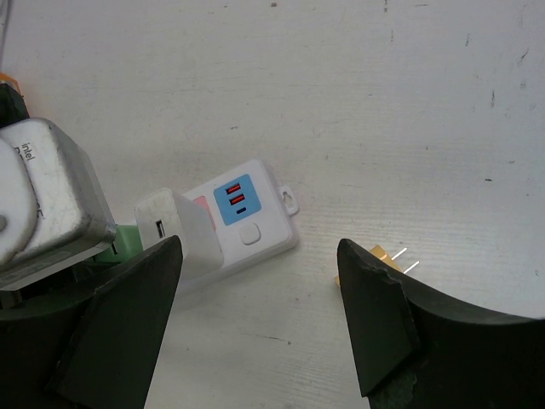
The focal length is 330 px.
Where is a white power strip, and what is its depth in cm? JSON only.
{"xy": [250, 209], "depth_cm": 26.8}
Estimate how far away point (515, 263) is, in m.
0.239
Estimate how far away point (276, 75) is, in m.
0.326
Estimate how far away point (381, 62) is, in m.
0.301
